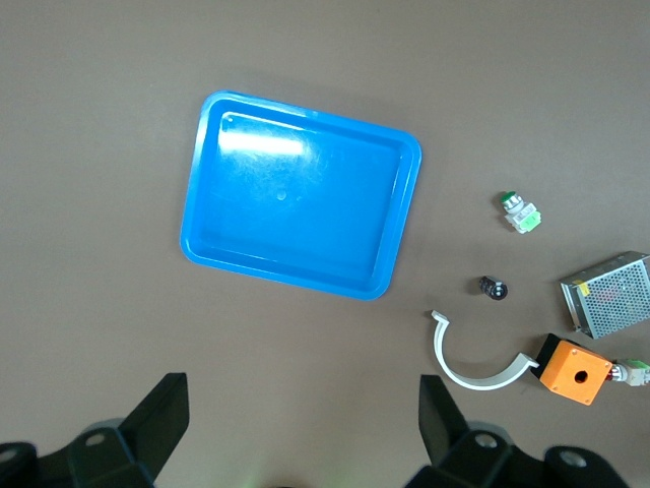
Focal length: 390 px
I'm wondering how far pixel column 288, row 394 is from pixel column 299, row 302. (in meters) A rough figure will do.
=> Approx. 0.17 m
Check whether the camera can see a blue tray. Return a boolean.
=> True
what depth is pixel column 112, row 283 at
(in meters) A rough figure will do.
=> Approx. 0.65 m
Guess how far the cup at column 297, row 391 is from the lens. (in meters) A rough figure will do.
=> No cup visible
